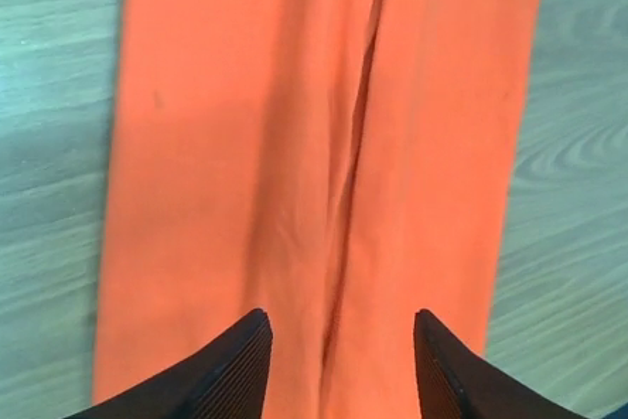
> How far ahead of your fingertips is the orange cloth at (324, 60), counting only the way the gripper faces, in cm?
13.7
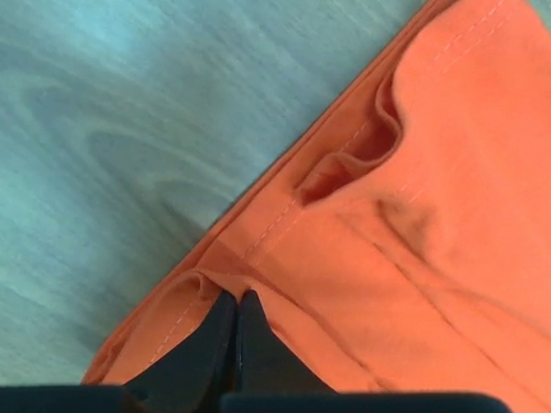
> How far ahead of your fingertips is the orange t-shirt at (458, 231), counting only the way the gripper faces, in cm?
2.8
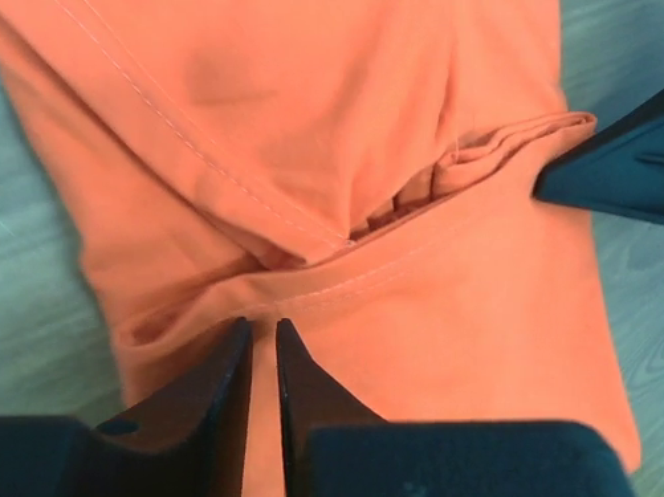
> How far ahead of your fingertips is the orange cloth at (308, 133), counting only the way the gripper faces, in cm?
4.8
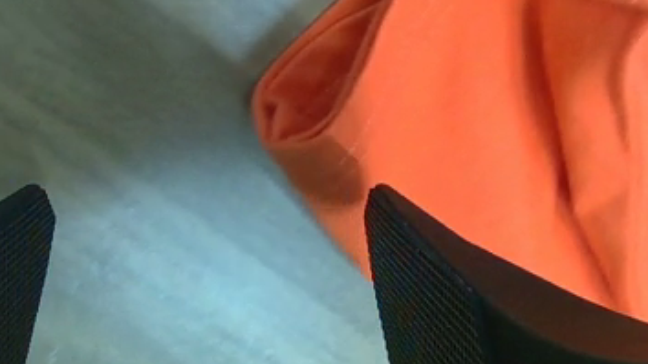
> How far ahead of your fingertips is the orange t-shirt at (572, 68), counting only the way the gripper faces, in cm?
3.2
